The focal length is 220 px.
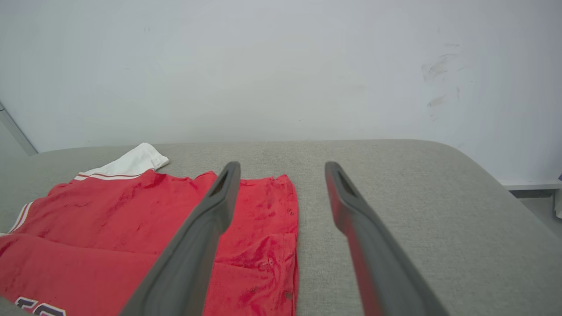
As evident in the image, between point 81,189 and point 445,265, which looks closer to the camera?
point 445,265

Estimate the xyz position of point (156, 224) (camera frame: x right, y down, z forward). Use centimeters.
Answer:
(-16.7, 9.4, 28.5)

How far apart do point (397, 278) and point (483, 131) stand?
784 mm

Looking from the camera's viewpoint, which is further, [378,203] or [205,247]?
[378,203]

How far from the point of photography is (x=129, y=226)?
0.284 m

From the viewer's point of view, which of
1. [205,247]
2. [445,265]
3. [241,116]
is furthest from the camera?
[241,116]

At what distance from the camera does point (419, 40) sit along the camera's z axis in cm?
50.1

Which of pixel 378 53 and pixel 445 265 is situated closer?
pixel 445 265

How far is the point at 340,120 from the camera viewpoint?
62.2cm

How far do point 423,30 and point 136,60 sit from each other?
2.445ft

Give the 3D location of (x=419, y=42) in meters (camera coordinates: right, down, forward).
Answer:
(0.336, -0.272, 0.504)

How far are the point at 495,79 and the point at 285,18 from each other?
0.559 metres

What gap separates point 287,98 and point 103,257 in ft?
1.671

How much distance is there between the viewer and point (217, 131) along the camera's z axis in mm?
672

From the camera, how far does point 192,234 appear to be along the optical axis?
2.65 inches

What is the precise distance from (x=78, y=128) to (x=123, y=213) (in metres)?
0.662

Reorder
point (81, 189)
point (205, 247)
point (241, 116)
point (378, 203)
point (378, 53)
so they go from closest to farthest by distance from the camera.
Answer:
1. point (205, 247)
2. point (378, 203)
3. point (81, 189)
4. point (378, 53)
5. point (241, 116)

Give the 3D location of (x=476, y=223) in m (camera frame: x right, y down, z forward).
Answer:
(0.251, 0.087, 0.262)

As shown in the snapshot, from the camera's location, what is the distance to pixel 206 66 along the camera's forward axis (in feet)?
1.883

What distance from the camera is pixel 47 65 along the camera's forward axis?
613mm

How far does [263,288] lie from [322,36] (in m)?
0.534

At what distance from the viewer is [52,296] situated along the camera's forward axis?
8.44 inches

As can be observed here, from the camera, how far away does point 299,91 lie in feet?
1.931
